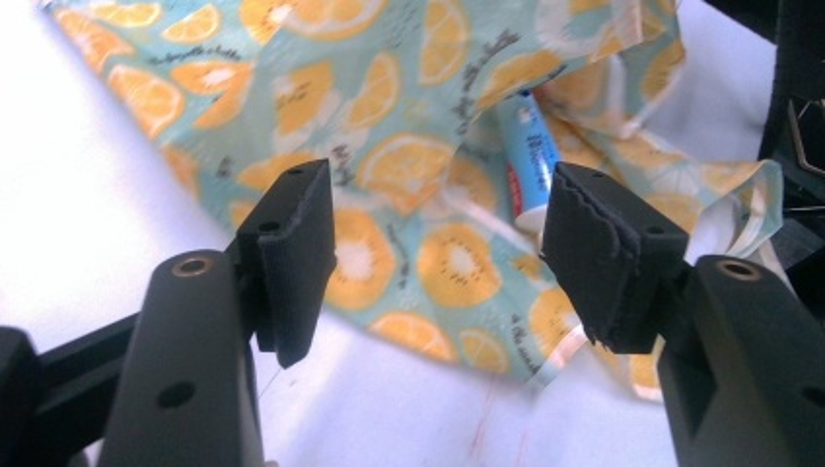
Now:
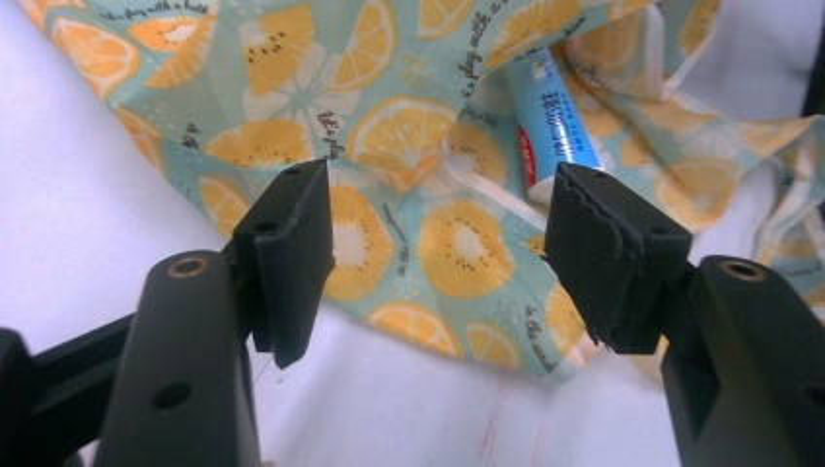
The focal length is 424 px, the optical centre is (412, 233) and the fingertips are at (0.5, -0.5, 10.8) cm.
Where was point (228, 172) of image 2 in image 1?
[252, 195]
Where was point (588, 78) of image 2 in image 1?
[560, 113]
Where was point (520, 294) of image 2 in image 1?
[506, 305]
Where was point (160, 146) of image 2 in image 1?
[197, 176]
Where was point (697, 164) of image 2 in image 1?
[665, 198]
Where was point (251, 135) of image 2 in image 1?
[276, 166]
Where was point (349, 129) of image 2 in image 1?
[359, 160]
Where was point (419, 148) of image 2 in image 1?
[420, 177]
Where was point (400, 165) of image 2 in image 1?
[403, 190]
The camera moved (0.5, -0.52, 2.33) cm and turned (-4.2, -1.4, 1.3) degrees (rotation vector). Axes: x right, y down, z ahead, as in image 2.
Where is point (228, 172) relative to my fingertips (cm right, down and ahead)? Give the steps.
Match in image 1: (252, 195)
Lens distortion: small
With the camera's turn undone = (252, 195) rotated by (4.2, 1.4, -1.3) degrees = (261, 167)
Disparity in x = 261 - 228 = 33 px
Pixels from centre = 261 - 412 = -151 px
Depth = (focal length * move right - pixels from centre * move ahead) / disparity = (424 * 0.5 - (-151) * 2.33) / 33 = (212 - (-351.83)) / 33 = 563.83 / 33 = 17.1 cm
Right of the camera = (x - centre x) * depth / focal length = (228 - 412) * 17.1 / 424 = -7.4 cm
Down from the camera = (y - centre y) * depth / focal length = (172 - 233) * 17.1 / 424 = -2.5 cm
Offset = (right, down, depth) - fingertips = (-7.4, -2.5, 17.1) - (0.5, -0.5, 10.8) = (-7.9, -2.0, 6.3) cm
Between the fingers? no
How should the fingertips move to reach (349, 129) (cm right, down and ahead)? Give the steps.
Match in image 1: (359, 160)
Lens distortion: small
With the camera's turn undone = (359, 160) rotated by (4.2, 1.4, -1.3) degrees = (367, 129)
Disparity in x = 367 - 349 = 18 px
Pixels from centre = 367 - 412 = -45 px
Depth = (focal length * move right - pixels from centre * move ahead) / disparity = (424 * 0.5 - (-45) * 2.33) / 18 = (212 - (-104.85)) / 18 = 316.85 / 18 = 17.6 cm
Right of the camera = (x - centre x) * depth / focal length = (349 - 412) * 17.6 / 424 = -2.6 cm
Down from the camera = (y - centre y) * depth / focal length = (129 - 233) * 17.6 / 424 = -4.3 cm
Offset = (right, down, depth) - fingertips = (-2.6, -4.3, 17.6) - (0.5, -0.5, 10.8) = (-3.1, -3.8, 6.8) cm
Between the fingers? no
